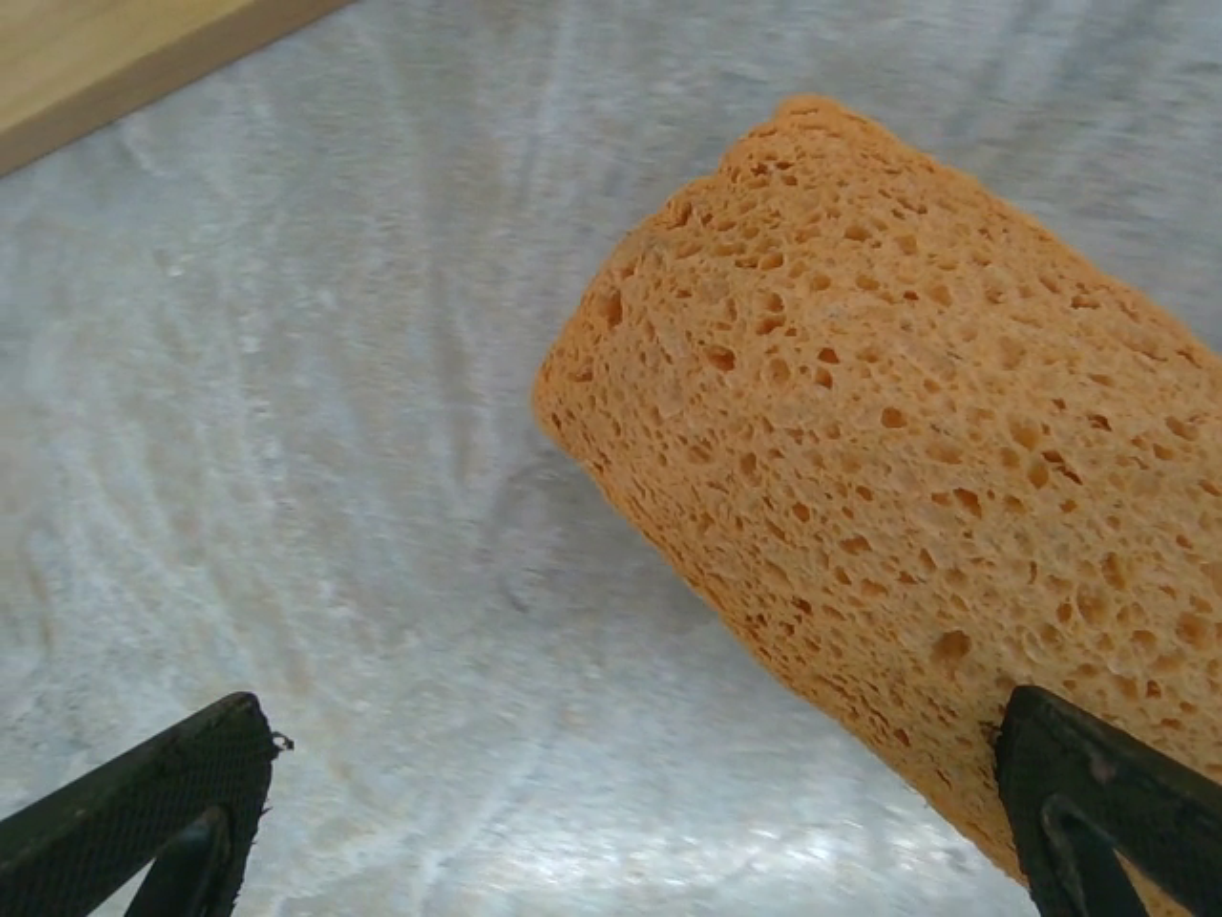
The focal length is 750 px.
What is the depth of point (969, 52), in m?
0.123
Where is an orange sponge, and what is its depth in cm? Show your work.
Position in the image: (898, 516)
Endpoints: (779, 677), (1116, 282)
Apparent size = sqrt((1116 - 779)**2 + (677 - 282)**2) = 519 px
True size ~ 6.5 cm
Distance = focal length * true size / apparent size = 750 * 6.5 / 519 = 9.4 cm
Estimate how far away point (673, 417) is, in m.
0.102
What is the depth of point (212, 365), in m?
0.174
